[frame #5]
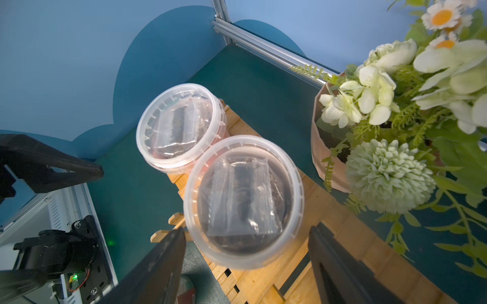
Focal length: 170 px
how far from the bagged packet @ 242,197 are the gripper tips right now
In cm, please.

Roughly 2.2 cm

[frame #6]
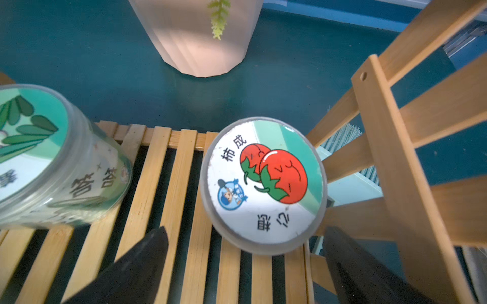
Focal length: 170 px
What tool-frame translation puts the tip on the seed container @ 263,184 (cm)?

Right 1.2 cm, up 1.7 cm, forward 2.4 cm

